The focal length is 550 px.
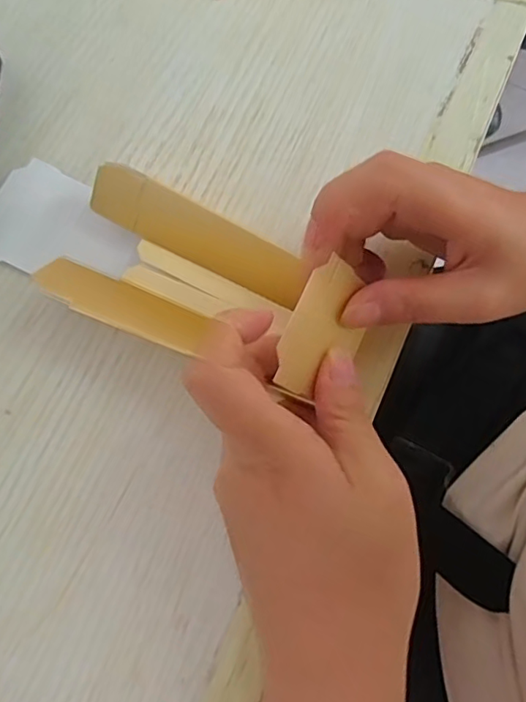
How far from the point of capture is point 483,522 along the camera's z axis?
1.096 ft

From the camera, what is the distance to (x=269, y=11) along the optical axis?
28.0 centimetres

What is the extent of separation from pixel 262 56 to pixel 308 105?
0.125 ft

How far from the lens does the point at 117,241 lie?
256 mm

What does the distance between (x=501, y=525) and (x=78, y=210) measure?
0.943ft

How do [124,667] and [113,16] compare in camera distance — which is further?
[113,16]

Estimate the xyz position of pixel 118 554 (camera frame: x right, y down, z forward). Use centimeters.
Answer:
(-5.9, 8.1, 24.6)

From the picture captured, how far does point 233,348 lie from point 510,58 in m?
0.229

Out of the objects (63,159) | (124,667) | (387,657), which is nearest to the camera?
(387,657)

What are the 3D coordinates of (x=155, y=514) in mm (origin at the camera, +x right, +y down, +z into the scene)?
(-44, 66, 249)

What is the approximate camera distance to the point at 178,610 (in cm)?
24.2

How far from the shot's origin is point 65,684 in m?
0.240

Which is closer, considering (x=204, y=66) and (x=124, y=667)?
(x=124, y=667)

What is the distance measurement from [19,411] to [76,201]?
99mm

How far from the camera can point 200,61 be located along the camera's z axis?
0.275m

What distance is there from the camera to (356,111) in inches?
10.64

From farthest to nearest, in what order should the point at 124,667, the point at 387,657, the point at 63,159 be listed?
the point at 63,159, the point at 124,667, the point at 387,657

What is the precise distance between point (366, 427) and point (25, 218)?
185mm

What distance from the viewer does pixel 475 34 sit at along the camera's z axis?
27.4 centimetres

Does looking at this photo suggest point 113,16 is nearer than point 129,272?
No

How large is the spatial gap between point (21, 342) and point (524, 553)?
0.278 meters

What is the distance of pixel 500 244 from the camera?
191 mm

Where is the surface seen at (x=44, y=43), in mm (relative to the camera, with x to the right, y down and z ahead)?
(-116, -163, 279)
